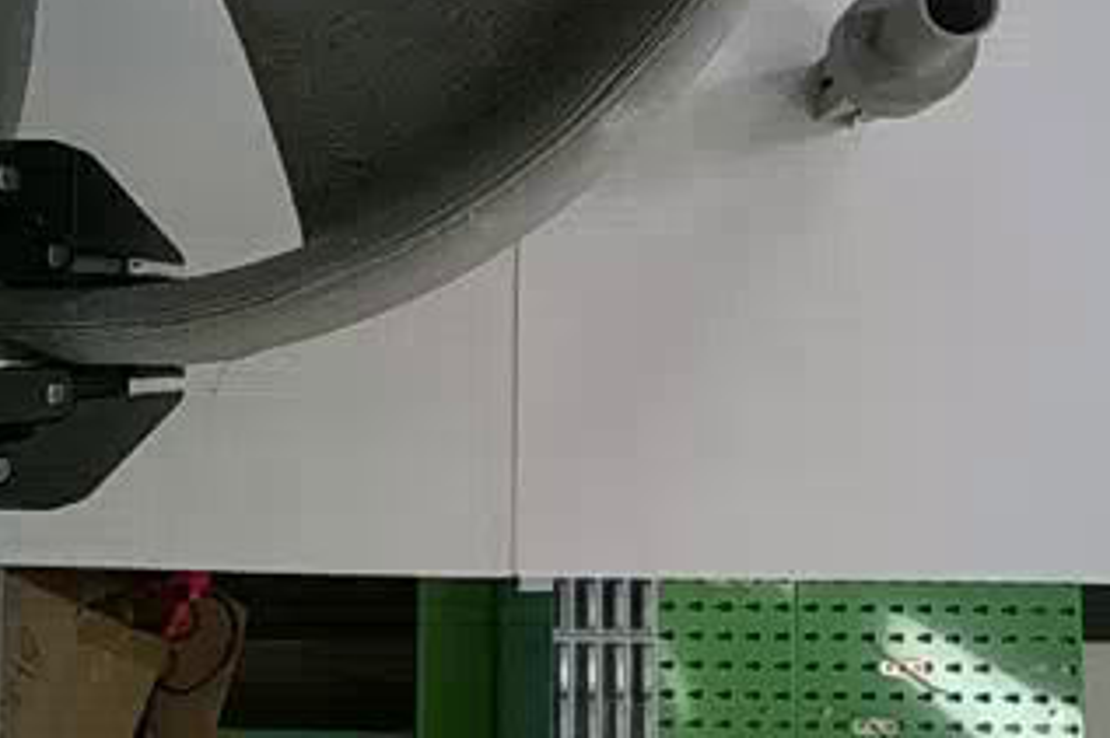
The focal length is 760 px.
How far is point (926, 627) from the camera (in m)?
1.25
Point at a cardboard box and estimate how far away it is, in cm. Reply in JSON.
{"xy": [75, 652], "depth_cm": 74.3}
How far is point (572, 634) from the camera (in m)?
1.11
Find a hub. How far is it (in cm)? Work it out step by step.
Location: (905, 47)
Opposite edges: (842, 15), (964, 76)
Apparent size = √((964 − 842)² + (76 − 15)²) = 136 px
True size ≈ 6.6 cm
Distance = focal length × true size ÷ apparent size = 760 × 6.6 ÷ 136 = 36.9 cm
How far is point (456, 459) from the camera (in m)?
0.45
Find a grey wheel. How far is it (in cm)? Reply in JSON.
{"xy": [439, 232], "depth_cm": 11.9}
